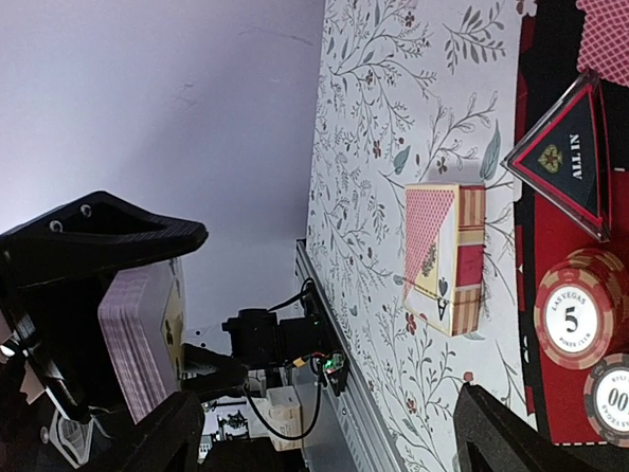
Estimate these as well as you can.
Question: The deck at (139, 334) closer than 5cm to the lens?
Answer: no

Question: Find the distance between the spot at pixel (618, 284) and the camera.
Answer: approximately 9.9cm

Question: I want to know how far the spot at pixel (192, 308) is from the camera.
Answer: approximately 73.5cm

Question: What depth does the camera see the spot at pixel (603, 159) at?
Answer: approximately 10.9cm

Question: Tell me how far it is between the spot at pixel (53, 222) and the deck at (139, 334).
Answer: approximately 7.3cm

Question: Determine whether the spot at pixel (477, 388) or the spot at pixel (469, 221) is closer to the camera.
Answer: the spot at pixel (477, 388)

Question: depth from camera for the spot at pixel (556, 108)
Answer: approximately 12.7cm

